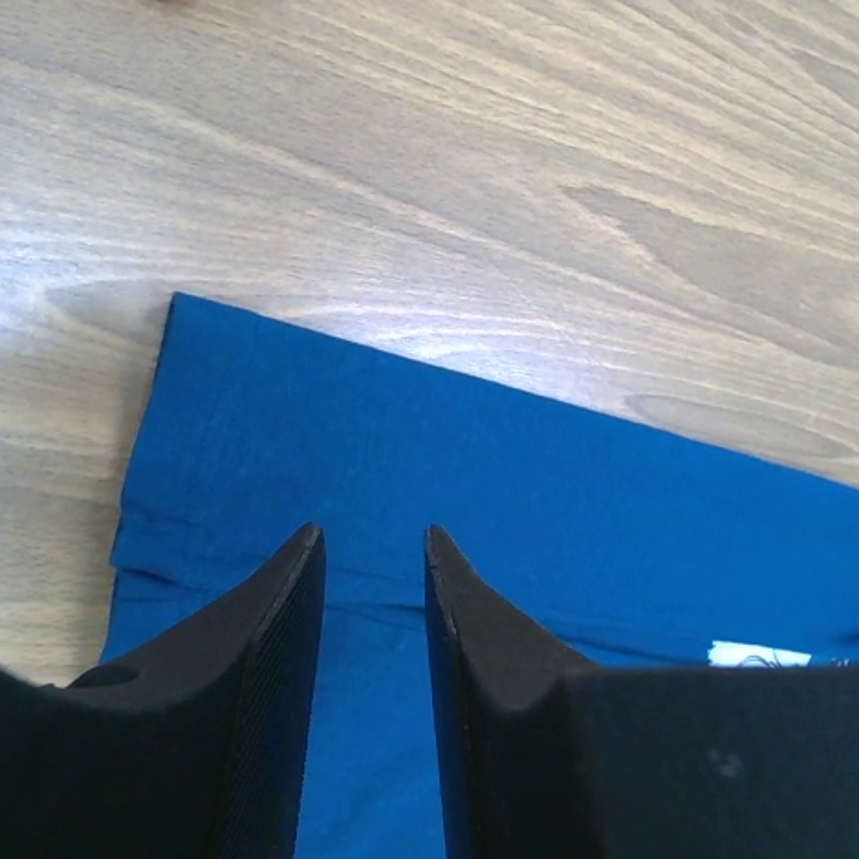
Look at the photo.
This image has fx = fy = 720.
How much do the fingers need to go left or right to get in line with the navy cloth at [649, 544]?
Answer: right by 11.2 centimeters
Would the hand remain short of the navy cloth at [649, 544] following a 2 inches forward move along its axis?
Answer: yes
